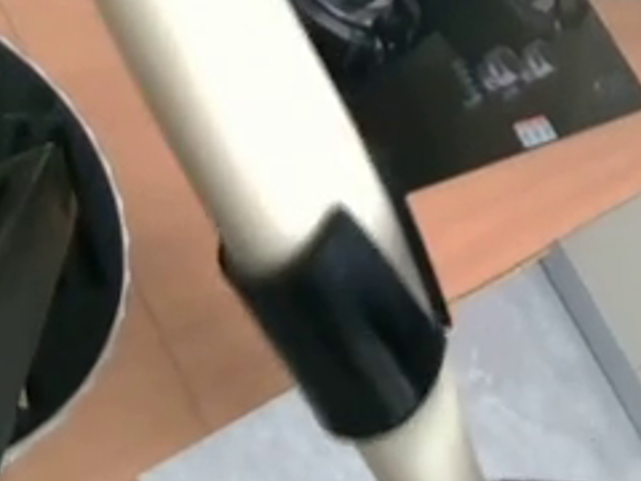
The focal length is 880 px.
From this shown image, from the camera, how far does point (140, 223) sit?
495 mm

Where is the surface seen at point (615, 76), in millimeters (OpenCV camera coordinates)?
(381, -213, 1105)

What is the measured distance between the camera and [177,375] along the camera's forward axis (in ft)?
1.541

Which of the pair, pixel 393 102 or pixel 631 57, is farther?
pixel 631 57

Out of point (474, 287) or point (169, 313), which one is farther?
point (474, 287)

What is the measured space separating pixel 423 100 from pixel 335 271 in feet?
2.289

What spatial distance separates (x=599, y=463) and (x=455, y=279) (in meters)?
1.554

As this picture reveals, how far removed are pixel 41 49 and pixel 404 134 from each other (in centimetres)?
32.5

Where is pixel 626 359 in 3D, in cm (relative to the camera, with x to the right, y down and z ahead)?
(74.6, 28.7, 211.4)

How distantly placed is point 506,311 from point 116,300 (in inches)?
74.33

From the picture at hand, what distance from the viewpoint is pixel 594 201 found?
3.033 ft

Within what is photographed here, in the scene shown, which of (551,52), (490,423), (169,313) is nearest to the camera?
(169,313)

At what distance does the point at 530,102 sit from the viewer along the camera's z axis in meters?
0.907

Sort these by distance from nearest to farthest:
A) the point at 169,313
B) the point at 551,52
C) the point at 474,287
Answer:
the point at 169,313, the point at 474,287, the point at 551,52

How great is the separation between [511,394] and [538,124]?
116.4cm

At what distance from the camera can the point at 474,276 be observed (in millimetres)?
722

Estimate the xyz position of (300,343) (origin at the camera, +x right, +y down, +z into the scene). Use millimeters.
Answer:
(-2, 11, 95)

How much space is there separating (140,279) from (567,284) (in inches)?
72.37

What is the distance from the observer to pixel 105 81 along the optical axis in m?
0.527

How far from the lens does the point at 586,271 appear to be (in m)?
2.122

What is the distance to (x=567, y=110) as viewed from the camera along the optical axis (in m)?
0.967

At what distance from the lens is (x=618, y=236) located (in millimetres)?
2051
